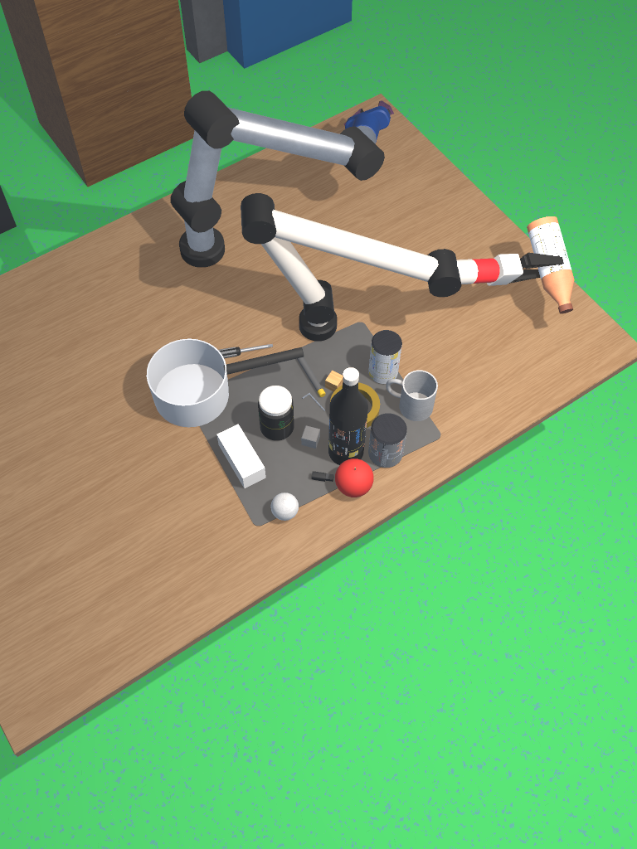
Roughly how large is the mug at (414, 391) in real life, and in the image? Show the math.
Actual span ≈ 10.5 cm
Opposite edges: (408, 374), (424, 419)
Span in the image = √((424 − 408)² + (419 − 374)²) = 48 px
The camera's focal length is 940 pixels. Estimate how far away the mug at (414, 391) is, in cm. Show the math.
Distance from the camera = focal length × actual span ÷ span in the image = 940 × 10.5 ÷ 48 = 205.6 cm
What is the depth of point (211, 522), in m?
1.940
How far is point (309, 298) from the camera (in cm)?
204.8
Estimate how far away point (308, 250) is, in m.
2.301
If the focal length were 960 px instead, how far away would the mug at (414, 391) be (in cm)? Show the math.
Distance from the camera = focal length × actual span ÷ span in the image = 960 × 10.5 ÷ 48 = 210.0 cm
